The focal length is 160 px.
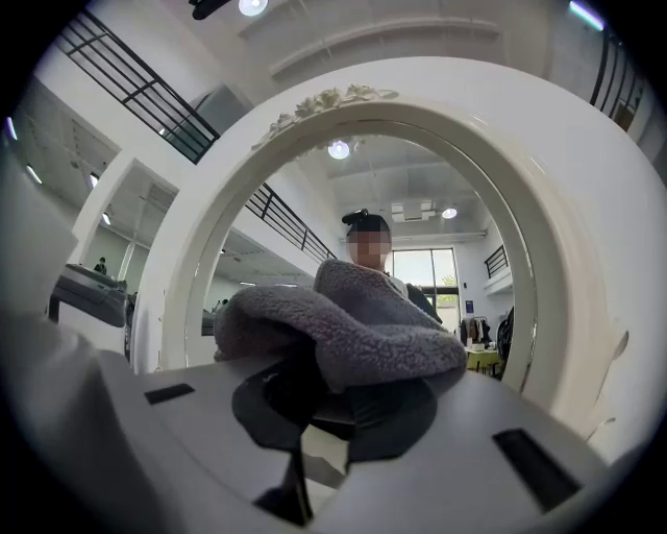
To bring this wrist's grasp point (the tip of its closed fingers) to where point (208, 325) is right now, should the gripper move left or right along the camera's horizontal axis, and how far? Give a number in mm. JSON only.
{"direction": "left", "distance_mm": 611}

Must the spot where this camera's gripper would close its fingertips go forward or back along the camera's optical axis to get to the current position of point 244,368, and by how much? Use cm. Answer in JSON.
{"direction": "back", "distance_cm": 4.7}

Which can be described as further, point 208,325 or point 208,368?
point 208,325

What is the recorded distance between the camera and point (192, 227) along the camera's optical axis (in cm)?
25.8

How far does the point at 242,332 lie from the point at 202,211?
12.64 inches

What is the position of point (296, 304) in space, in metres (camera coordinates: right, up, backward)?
(-0.021, -0.021, -0.081)

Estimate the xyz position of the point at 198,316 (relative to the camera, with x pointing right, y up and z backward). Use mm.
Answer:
(-268, -101, -241)

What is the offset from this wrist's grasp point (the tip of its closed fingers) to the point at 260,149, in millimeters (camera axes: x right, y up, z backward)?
(-153, 295, -163)

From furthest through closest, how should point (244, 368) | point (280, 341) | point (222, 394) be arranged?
point (280, 341)
point (244, 368)
point (222, 394)

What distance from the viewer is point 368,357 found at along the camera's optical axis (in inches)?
2.48

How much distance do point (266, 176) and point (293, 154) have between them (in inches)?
3.09

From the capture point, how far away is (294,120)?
0.808 feet

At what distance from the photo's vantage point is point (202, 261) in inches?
10.42

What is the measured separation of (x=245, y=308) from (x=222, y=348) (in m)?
0.04

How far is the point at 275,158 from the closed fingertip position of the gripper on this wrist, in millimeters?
366

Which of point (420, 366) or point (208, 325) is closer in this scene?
point (420, 366)

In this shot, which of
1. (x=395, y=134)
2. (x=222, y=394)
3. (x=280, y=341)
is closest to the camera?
(x=222, y=394)

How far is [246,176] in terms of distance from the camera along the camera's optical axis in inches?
11.37

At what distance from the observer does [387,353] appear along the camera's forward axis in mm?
63

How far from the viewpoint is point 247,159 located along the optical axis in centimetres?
27.1

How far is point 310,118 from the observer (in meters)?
0.24

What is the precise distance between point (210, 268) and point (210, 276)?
0.058ft

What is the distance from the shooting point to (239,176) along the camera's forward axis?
279mm

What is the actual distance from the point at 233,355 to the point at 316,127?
378 mm

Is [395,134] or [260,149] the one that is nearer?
[395,134]

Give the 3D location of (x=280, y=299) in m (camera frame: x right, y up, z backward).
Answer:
(-0.031, -0.020, -0.084)

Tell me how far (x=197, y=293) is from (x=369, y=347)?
0.34 metres
